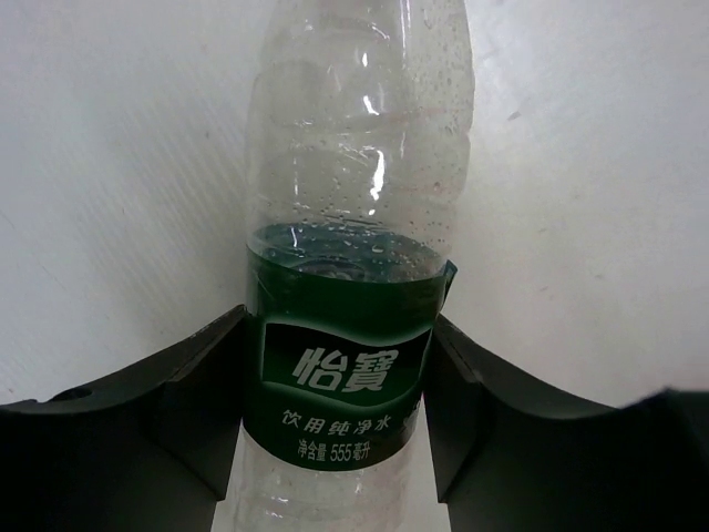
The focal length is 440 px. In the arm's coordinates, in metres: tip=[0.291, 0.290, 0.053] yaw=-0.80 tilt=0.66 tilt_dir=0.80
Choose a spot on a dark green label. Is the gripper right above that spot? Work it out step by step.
Dark green label: pixel (352, 334)
Spot straight below the gripper: (336, 320)
Error right in the picture ≈ 0.006 m
Error up in the picture ≈ 0.012 m, ignoring height (the point only appears below the landing spot because of the viewpoint)
Picture right, in the arm's axes = (cos(yaw), sin(yaw)) = (cos(-0.80), sin(-0.80)) = (0.697, -0.717)
Picture up, in the arm's axes = (-sin(yaw), cos(yaw)) = (0.717, 0.697)
Move = error right × picture right + error up × picture up = 0.006 × (0.697, -0.717) + 0.012 × (0.717, 0.697) = (0.013, 0.004) m
Target = tip + move = (0.291, 0.290) + (0.013, 0.004) = (0.304, 0.294) m
Length of the move = √(0.013² + 0.004²) = 0.014 m
Lined up (within 0.02 m)? 0.014 < 0.02, so yes
